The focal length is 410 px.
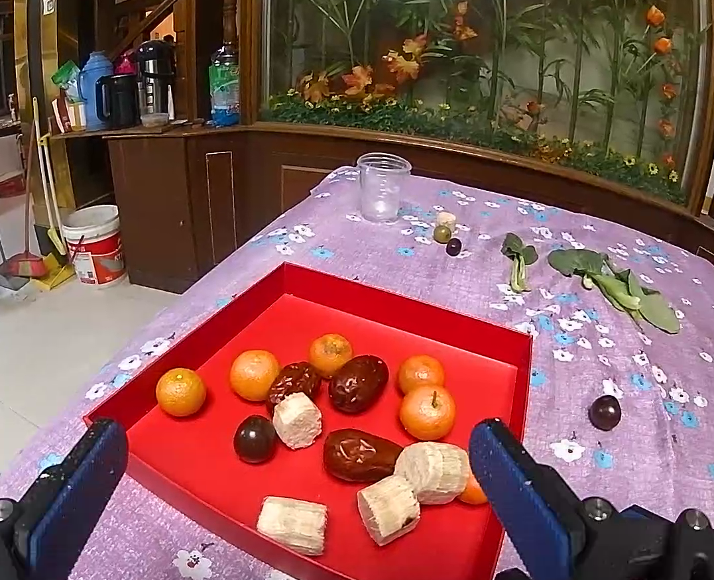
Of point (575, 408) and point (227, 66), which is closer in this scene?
point (575, 408)

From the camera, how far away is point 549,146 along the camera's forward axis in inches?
51.44

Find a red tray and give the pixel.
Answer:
(520, 379)

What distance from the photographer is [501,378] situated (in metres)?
0.313

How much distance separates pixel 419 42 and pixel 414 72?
11.9cm

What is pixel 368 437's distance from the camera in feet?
0.722

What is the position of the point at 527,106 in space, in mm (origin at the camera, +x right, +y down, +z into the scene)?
(635, -657, 1280)

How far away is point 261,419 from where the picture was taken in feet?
0.747

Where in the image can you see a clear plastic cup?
(382, 187)

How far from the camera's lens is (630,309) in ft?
1.415

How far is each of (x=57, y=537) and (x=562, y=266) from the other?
577 mm

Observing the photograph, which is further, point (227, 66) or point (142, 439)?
point (227, 66)

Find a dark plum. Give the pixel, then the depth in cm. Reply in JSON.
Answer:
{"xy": [254, 439], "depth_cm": 21.7}

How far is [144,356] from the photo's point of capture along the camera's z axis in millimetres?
270

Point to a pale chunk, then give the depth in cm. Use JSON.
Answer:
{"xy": [446, 218], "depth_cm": 56.9}

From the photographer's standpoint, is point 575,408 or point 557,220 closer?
point 575,408

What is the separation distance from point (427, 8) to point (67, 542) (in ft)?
5.053

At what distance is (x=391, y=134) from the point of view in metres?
1.355

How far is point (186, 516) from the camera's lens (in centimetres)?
18.3

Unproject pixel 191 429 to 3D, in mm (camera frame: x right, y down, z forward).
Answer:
(-105, 91, 238)

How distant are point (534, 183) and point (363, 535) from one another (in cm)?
137.7
